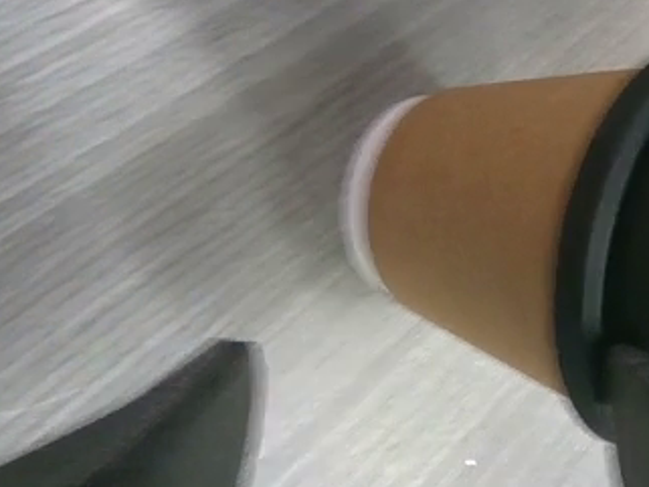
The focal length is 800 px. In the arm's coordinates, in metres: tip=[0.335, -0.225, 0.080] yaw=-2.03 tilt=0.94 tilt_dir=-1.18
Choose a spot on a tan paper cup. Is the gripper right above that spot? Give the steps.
Tan paper cup: at (457, 184)
Going straight down, the gripper lands at: (243, 288)
Gap right in the picture ~ 0.027 m
Gap up in the picture ~ 0.028 m
Picture right, in the arm's axes = (cos(yaw), sin(yaw)) = (cos(-2.03), sin(-2.03)) = (-0.443, -0.896)
Picture up, in the arm's axes = (-sin(yaw), cos(yaw)) = (0.896, -0.443)
Move = gap right * picture right + gap up * picture up = 0.027 * (-0.443, -0.896) + 0.028 * (0.896, -0.443) = (0.013, -0.037) m
Goal = tip + move = (0.335, -0.225) + (0.013, -0.037) = (0.348, -0.262) m
Length of the move = sqrt(0.013**2 + (-0.037)**2) = 0.039 m
Lined up (within 0.02 m)? 0.039 >= 0.02, so no
